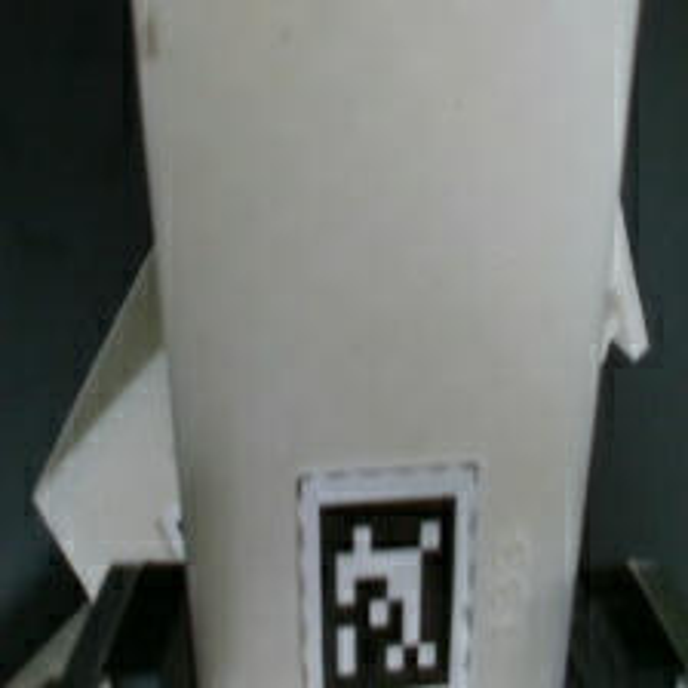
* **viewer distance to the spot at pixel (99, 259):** 22 cm
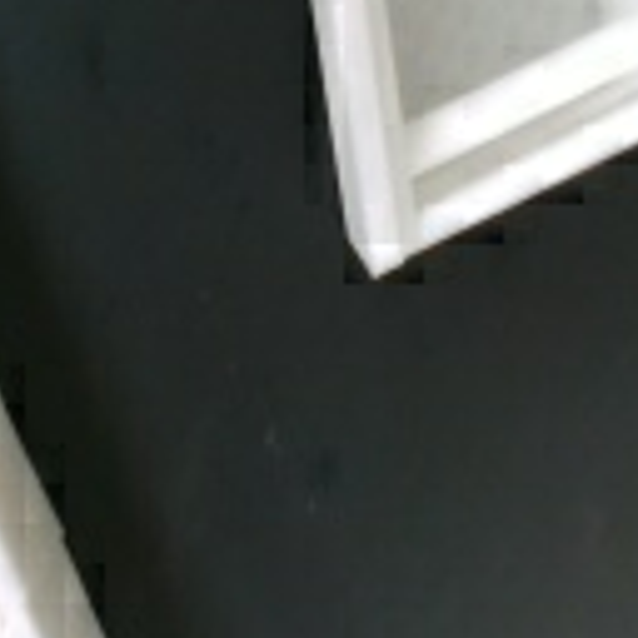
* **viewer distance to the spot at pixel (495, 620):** 22 cm
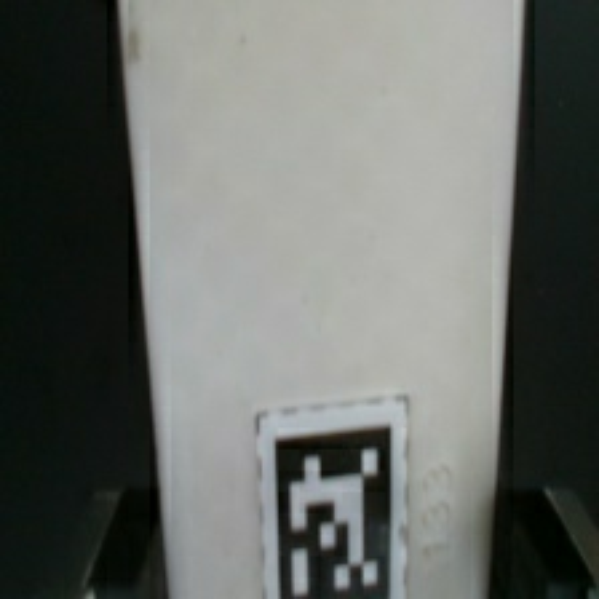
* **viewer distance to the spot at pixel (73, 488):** 24 cm
